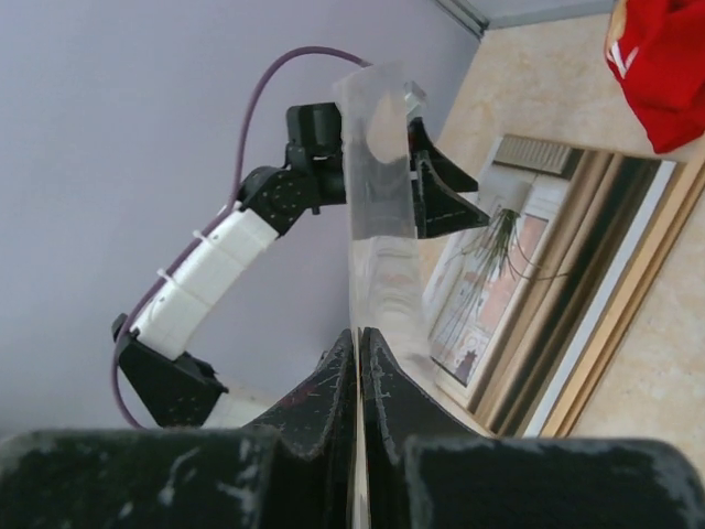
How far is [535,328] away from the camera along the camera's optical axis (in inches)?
24.17

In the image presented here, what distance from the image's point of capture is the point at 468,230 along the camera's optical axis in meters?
0.767

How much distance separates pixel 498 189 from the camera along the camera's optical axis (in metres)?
0.740

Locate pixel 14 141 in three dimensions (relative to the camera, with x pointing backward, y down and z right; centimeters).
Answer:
(-67.2, -16.9, -46.3)

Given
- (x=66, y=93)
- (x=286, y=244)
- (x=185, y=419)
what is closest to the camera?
(x=185, y=419)

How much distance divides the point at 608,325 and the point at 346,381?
52.0 centimetres

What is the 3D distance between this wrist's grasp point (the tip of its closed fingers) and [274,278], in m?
0.775

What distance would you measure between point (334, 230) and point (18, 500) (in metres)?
0.904

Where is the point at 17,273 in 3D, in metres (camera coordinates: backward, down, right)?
(-0.720, 0.014, -0.494)

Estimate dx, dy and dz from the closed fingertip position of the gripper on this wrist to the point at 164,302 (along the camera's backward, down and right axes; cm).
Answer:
(-36.1, 1.9, -20.0)

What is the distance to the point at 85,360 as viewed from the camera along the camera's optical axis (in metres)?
0.800

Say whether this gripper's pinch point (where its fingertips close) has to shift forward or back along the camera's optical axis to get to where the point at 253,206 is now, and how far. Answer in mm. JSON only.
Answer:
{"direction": "forward", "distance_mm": 370}

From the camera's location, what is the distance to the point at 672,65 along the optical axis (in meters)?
0.484

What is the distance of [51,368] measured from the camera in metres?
0.781

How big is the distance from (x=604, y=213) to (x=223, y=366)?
704 millimetres

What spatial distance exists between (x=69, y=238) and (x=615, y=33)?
806 millimetres

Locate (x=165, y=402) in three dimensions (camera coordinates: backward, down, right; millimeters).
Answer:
(-513, 147, -198)

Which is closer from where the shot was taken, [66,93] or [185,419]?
[185,419]

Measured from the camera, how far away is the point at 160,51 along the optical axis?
2.343 ft

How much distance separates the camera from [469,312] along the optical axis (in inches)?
28.12

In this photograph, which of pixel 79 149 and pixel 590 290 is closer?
pixel 590 290

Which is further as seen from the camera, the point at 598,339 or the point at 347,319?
the point at 347,319

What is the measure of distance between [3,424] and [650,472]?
96.8 centimetres

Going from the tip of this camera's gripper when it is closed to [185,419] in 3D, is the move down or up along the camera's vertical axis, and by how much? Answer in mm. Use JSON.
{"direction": "down", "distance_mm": 147}

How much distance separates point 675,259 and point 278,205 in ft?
1.447

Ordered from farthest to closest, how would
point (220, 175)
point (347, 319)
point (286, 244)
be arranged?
point (347, 319)
point (286, 244)
point (220, 175)

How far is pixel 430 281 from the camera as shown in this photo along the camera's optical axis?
0.809 metres
